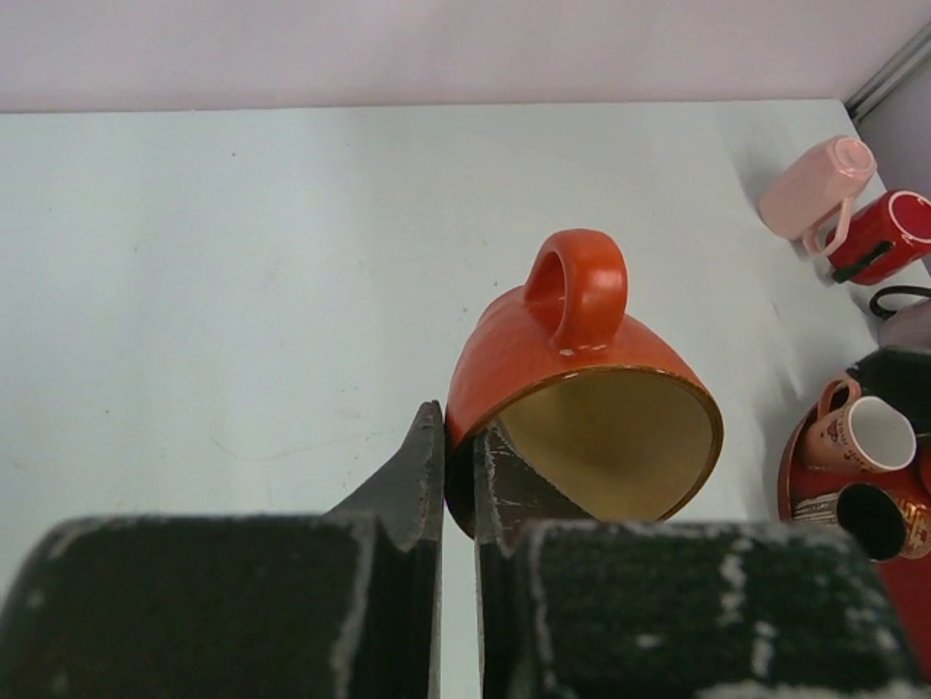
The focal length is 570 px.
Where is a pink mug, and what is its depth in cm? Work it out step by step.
Location: (822, 185)
Endpoints: (794, 163), (848, 218)
Span in pixels = √((848 − 794)² + (218 − 163)²) = 77 px
Physical span ≈ 8.9 cm
Distance from the camera = focal length × physical span ÷ span in pixels = 570 × 8.9 ÷ 77 = 65.9 cm
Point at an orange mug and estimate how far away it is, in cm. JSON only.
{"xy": [589, 396], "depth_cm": 16.7}
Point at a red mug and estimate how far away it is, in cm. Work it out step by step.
Location: (890, 232)
Endpoints: (864, 208), (898, 269)
Span in pixels = √((898 − 864)² + (269 − 208)²) = 70 px
Physical span ≈ 8.3 cm
Distance from the camera = focal length × physical span ÷ span in pixels = 570 × 8.3 ÷ 70 = 67.6 cm
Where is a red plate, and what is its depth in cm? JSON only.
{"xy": [906, 575], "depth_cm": 57.1}
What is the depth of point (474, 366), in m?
0.135
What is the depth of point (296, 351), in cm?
55.1
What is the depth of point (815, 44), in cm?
72.7
